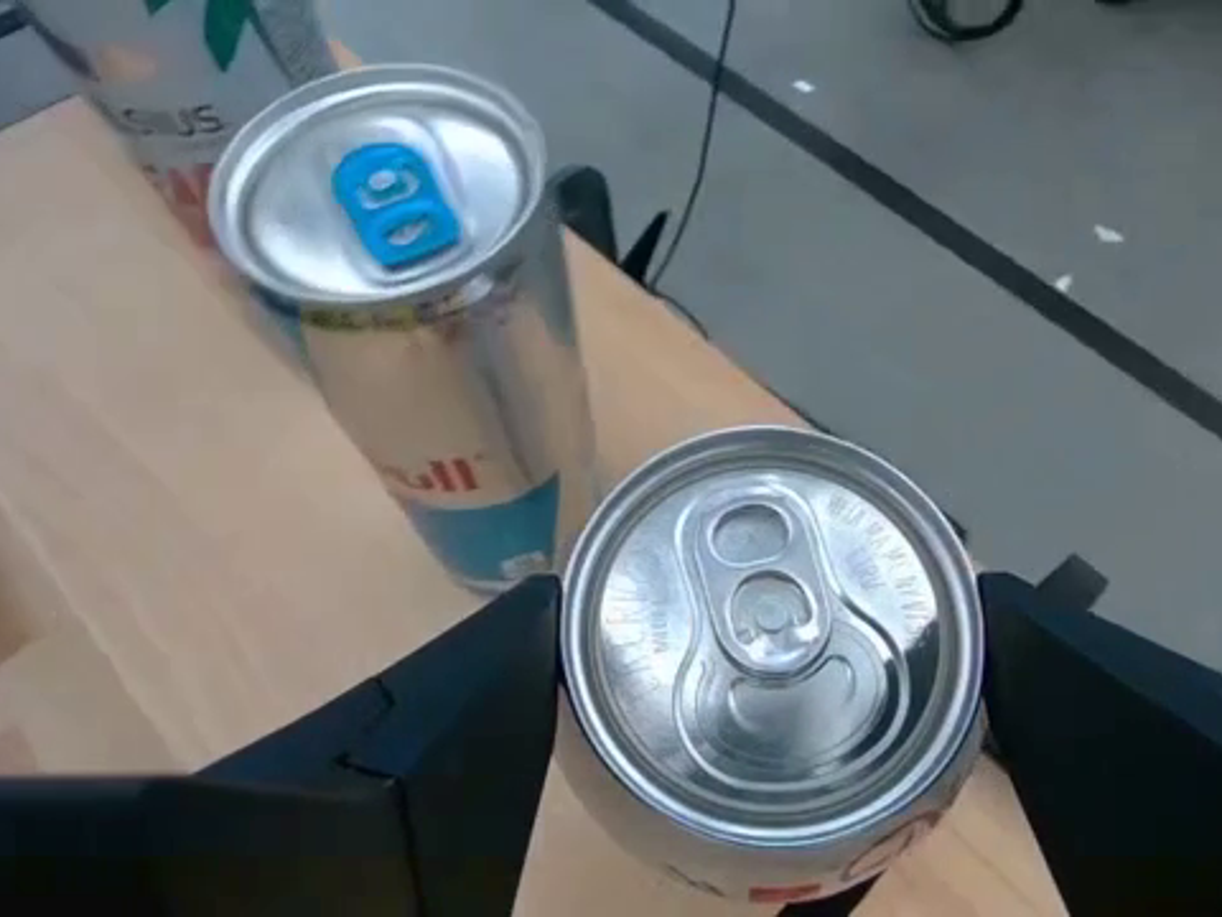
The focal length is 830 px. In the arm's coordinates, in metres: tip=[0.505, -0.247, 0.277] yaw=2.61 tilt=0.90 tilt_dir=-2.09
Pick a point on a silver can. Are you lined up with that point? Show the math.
Silver can: pixel (772, 612)
Going straight down, the gripper lands at: (778, 603)
Error right in the image: about -0.002 m
Error up in the image: about -0.003 m
Image right, in the arm's axes = (cos(yaw), sin(yaw)) = (cos(2.61), sin(2.61)) = (-0.862, 0.507)
Image up, in the arm's axes = (-sin(yaw), cos(yaw)) = (-0.507, -0.862)
Move = error right * image right + error up * image up = -0.002 * (-0.862, 0.507) + (-0.003) * (-0.507, -0.862) = (0.003, 0.002) m
New position = tip + move = (0.505, -0.247) + (0.003, 0.002) = (0.508, -0.245) m
Length of the move = sqrt(0.003^2 + 0.002^2) = 0.004 m
Lined up (within 0.02 m)? 0.004 < 0.02, so yes
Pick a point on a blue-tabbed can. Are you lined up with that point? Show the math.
Blue-tabbed can: pixel (395, 215)
Going straight down, the gripper lands at: (778, 603)
Error right in the image: about -0.059 m
Error up in the image: about 0.059 m
Image right, in the arm's axes = (cos(yaw), sin(yaw)) = (cos(2.61), sin(2.61)) = (-0.862, 0.507)
Image up, in the arm's axes = (-sin(yaw), cos(yaw)) = (-0.507, -0.862)
Move = error right * image right + error up * image up = -0.059 * (-0.862, 0.507) + 0.059 * (-0.507, -0.862) = (0.021, -0.081) m
New position = tip + move = (0.505, -0.247) + (0.021, -0.081) = (0.526, -0.328) m
Length of the move = sqrt(0.021^2 + (-0.081)^2) = 0.084 m
Lined up (within 0.02 m)? 0.084 >= 0.02, so no
